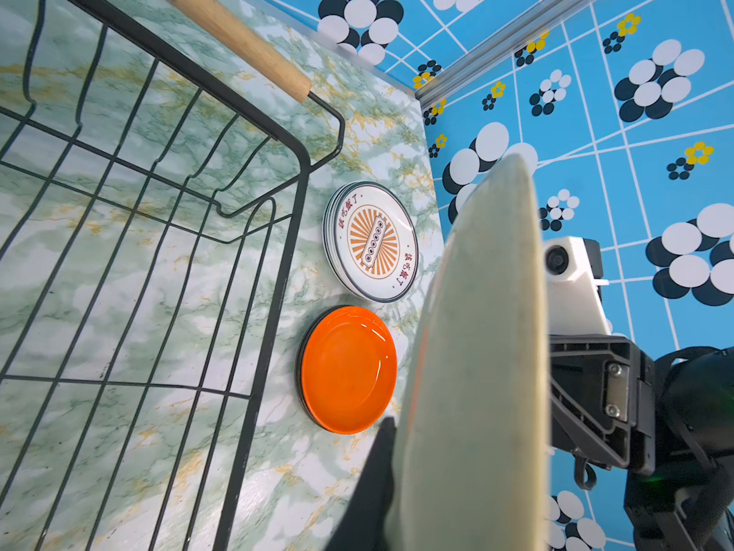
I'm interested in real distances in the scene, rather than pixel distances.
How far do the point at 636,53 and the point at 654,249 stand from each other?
1.004 feet

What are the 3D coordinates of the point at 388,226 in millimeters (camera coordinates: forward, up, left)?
(515, 79, -41)

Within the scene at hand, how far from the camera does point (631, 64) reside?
0.437 m

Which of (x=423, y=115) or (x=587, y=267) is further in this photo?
(x=423, y=115)

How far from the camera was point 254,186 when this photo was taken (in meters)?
0.408

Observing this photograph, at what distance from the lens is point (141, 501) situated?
30.4 centimetres

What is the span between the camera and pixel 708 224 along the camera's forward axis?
0.387m

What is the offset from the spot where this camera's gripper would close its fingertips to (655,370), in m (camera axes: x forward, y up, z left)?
(0.077, -0.012, -0.168)

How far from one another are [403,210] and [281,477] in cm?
38.6

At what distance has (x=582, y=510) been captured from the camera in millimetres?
556

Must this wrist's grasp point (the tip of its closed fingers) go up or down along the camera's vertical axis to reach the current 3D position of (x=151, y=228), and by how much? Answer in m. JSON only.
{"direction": "up", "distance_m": 0.090}

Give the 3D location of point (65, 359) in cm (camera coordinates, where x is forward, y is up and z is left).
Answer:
(28.4, -6.0, 23.1)

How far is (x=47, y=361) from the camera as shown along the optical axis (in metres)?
0.280

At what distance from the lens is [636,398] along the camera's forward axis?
0.155 meters

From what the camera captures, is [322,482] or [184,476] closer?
[184,476]

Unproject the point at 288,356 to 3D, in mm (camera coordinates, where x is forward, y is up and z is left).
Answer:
(405, -91, 92)

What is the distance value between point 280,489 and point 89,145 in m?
0.371

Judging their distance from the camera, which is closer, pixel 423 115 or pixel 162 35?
pixel 162 35

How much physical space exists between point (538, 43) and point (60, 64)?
0.697 meters

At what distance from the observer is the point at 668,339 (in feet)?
1.426

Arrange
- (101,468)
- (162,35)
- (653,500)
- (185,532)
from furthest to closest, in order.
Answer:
1. (162,35)
2. (185,532)
3. (101,468)
4. (653,500)

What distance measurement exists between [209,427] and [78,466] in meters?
0.088

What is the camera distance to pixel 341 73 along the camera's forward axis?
53.6 cm

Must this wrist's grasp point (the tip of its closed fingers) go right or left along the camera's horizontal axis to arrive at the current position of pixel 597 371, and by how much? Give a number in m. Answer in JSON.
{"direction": "right", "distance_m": 0.117}

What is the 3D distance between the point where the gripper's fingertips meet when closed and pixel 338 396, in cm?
34.5

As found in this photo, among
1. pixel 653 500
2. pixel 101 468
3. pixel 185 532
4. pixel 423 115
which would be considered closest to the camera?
pixel 653 500

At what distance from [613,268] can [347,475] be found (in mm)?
524
